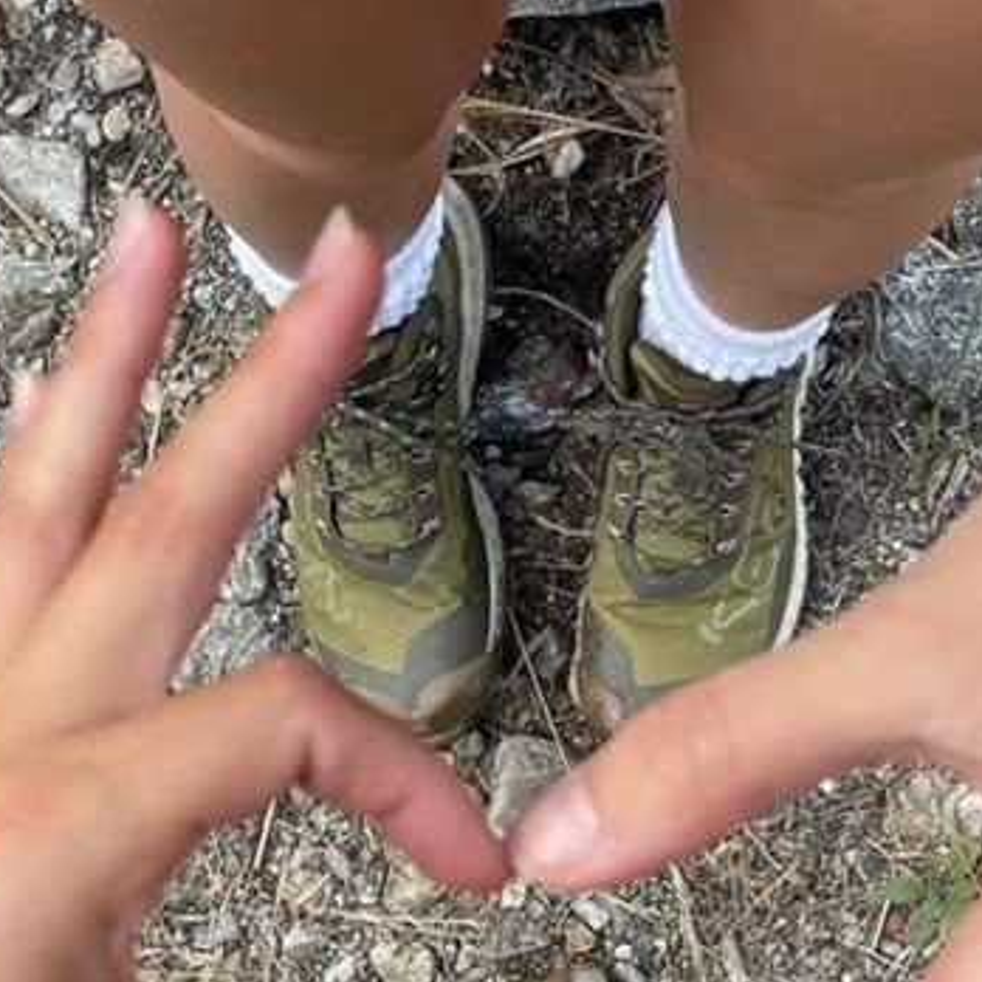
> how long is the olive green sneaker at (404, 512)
~0.8 ft.
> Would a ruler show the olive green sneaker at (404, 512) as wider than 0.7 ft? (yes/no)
No.
